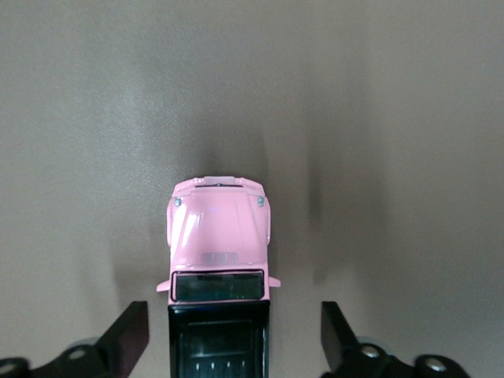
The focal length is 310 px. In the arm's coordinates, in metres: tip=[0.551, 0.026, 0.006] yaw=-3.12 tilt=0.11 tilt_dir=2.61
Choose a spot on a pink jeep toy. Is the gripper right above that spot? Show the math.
Pink jeep toy: at (219, 283)
Where the gripper would land: (235, 307)
Gap right in the picture ≈ -0.006 m
Gap up in the picture ≈ 0.025 m
Picture right, in the arm's axes = (cos(yaw), sin(yaw)) = (cos(-3.12), sin(-3.12)) = (-1.000, -0.022)
Picture up, in the arm's axes = (-sin(yaw), cos(yaw)) = (0.022, -1.000)
Move = gap right × picture right + gap up × picture up = -0.006 × (-1.000, -0.022) + 0.025 × (0.022, -1.000) = (0.007, -0.025) m
Goal = tip + move = (0.551, 0.026) + (0.007, -0.025) = (0.558, 0.001) m
Distance to move = √(0.007² + (-0.025)²) = 0.026 m
Lined up (within 0.02 m)? 0.026 ≥ 0.02, so no
